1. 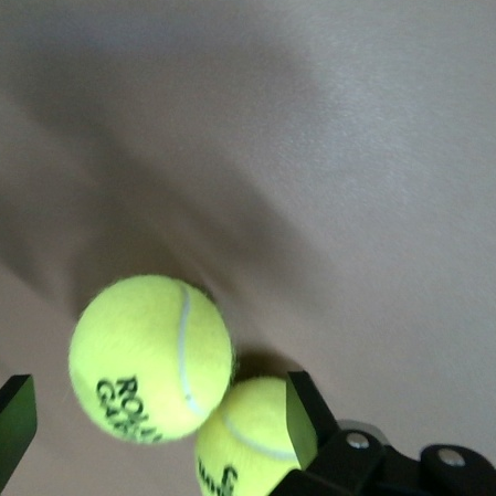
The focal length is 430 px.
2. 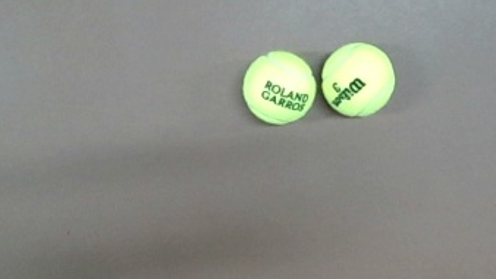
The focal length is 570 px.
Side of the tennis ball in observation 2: right.
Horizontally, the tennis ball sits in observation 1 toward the left.
